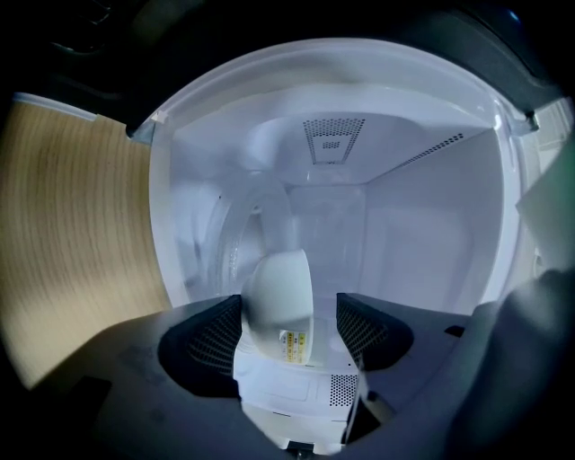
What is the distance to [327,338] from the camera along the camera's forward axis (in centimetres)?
20.6

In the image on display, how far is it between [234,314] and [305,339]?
0.044m

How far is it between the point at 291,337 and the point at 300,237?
251mm

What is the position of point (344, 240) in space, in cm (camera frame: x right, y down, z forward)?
(12.1, 2.5, 28.4)

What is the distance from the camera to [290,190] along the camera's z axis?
0.948 ft

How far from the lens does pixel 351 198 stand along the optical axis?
0.264 m

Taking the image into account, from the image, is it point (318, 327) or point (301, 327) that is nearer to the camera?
point (301, 327)

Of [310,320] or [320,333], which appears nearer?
[310,320]

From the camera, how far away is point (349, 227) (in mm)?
276

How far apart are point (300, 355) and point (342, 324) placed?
0.033 meters

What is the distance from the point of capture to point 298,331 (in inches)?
2.46

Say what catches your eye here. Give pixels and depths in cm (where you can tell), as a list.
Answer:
- glass turntable [243, 225]
- white bowl [278, 301]: 7.1 cm

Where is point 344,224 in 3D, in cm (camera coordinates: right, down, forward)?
(11.9, -1.1, 27.8)

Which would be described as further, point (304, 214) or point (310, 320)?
point (304, 214)

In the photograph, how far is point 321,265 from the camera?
1.011 ft

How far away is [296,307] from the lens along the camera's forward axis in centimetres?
6.8

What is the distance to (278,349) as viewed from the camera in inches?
2.54

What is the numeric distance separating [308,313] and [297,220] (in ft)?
0.808
